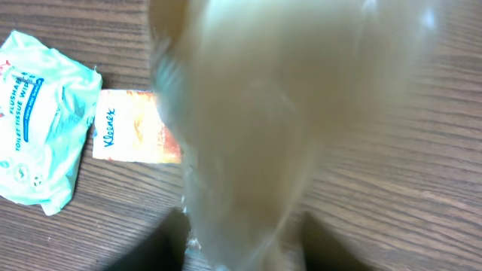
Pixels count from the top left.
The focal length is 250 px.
Prompt: Claim one: the pale green Zappy wipes pack sits left of the small orange packet near (132, 135). Claim two: the pale green Zappy wipes pack sits right of the small orange packet near (132, 135). Which claim is true, the first claim or the second claim?
Response: the first claim

Prompt: Is a small rightward camera yaw a good way to centre the pale green Zappy wipes pack?
Response: no

Prompt: A person stands in front of the camera, facing it. Which of their hands, right or left, is farther from the small orange packet near (132, 135)?
Response: left

